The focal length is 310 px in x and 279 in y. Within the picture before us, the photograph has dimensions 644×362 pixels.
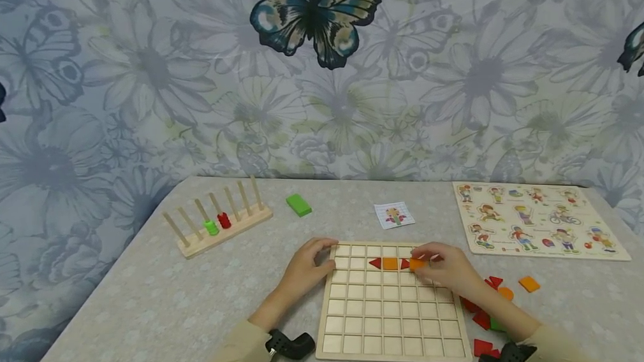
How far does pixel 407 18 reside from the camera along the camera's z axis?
18.75 inches

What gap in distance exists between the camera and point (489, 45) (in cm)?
47.8

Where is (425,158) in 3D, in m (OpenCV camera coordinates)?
(0.236, -0.057, 0.675)

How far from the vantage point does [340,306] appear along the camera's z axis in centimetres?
48.9

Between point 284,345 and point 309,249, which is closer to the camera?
point 284,345

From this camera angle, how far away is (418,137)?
639 mm

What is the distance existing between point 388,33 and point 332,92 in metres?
0.15

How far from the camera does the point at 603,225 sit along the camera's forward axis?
55.1 centimetres

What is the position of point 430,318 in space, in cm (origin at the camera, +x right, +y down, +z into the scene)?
(16.7, 23.7, 45.6)

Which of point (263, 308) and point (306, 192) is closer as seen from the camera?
point (263, 308)

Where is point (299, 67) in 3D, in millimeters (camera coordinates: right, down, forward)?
(-40, -233, 572)

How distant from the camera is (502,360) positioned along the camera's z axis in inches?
14.41

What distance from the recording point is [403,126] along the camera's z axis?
617mm

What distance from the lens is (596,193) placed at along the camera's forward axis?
625 mm

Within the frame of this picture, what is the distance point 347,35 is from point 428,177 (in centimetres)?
39.5

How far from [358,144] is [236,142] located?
26.3 cm

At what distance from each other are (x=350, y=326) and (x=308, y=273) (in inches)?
4.28

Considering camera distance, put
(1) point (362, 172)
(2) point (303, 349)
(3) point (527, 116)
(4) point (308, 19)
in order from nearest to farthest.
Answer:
(2) point (303, 349), (4) point (308, 19), (3) point (527, 116), (1) point (362, 172)

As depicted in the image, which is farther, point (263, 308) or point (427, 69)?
point (427, 69)

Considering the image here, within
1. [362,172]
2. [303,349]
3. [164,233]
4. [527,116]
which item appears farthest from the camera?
[362,172]

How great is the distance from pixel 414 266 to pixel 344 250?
133mm

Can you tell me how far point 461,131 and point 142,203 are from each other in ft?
2.24

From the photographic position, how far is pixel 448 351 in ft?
1.37
